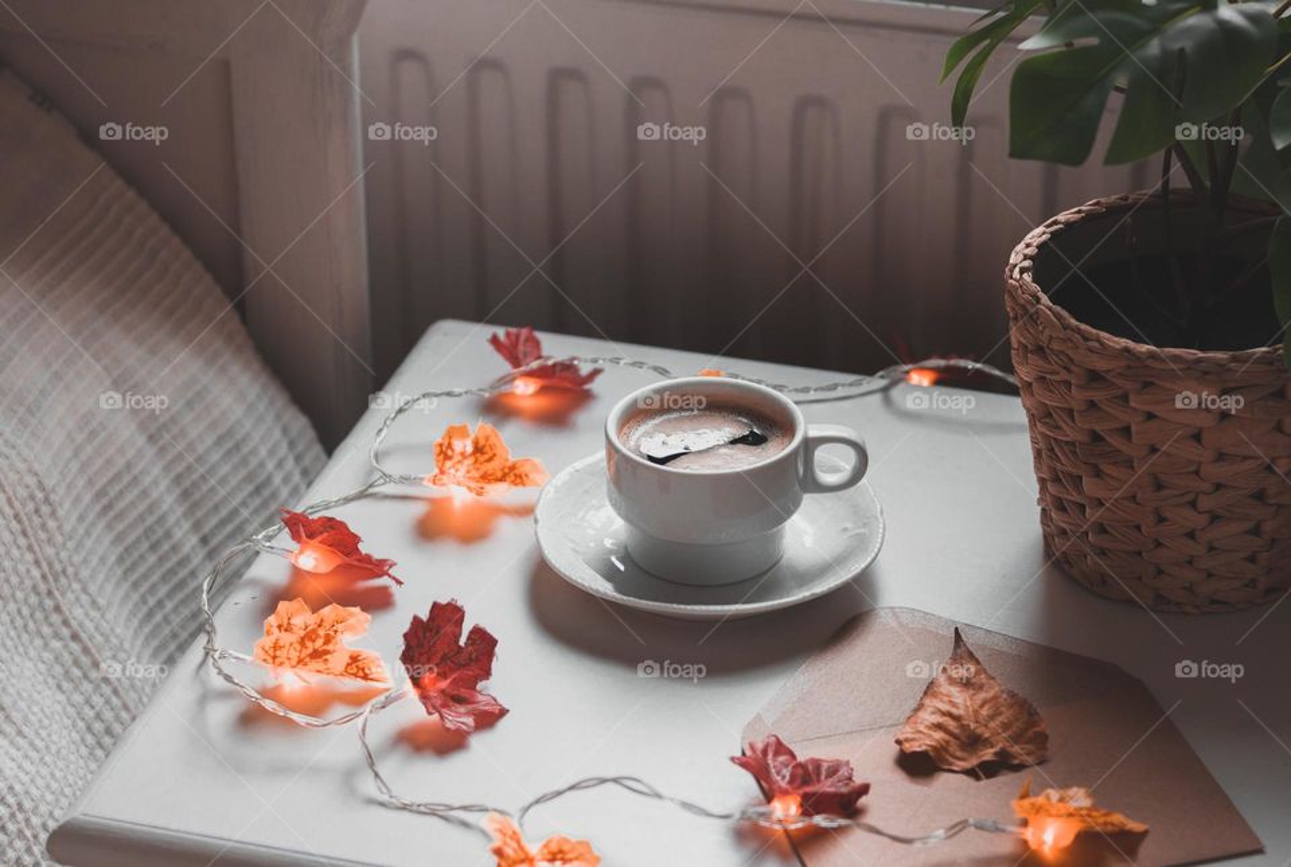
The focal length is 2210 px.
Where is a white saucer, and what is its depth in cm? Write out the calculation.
Pixel: (623, 581)
Opposite edges: (539, 543), (876, 557)
Span in the image = √((876 − 539)² + (557 − 543)²) = 337 px
Actual span ≈ 14.7 cm
Distance from the camera = focal length × actual span ÷ span in the image = 2210 × 14.7 ÷ 337 = 96.4 cm
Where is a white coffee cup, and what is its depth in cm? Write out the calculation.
Pixel: (718, 498)
Opposite edges: (619, 514), (864, 444)
Span in the image = √((864 − 619)² + (514 − 444)²) = 255 px
Actual span ≈ 10.8 cm
Distance from the camera = focal length × actual span ÷ span in the image = 2210 × 10.8 ÷ 255 = 93.6 cm
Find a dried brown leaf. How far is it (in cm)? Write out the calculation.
Pixel: (972, 718)
Opposite edges: (919, 702), (1048, 742)
Span in the image = √((1048 − 919)² + (742 − 702)²) = 135 px
Actual span ≈ 5.3 cm
Distance from the camera = focal length × actual span ÷ span in the image = 2210 × 5.3 ÷ 135 = 86.8 cm
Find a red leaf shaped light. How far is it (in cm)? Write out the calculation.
Pixel: (802, 778)
Opposite edges: (733, 756), (857, 800)
Span in the image = √((857 − 733)² + (800 − 756)²) = 132 px
Actual span ≈ 5.0 cm
Distance from the camera = focal length × actual span ÷ span in the image = 2210 × 5.0 ÷ 132 = 83.7 cm
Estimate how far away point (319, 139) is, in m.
1.181
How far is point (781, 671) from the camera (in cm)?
91.6
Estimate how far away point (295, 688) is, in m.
0.905
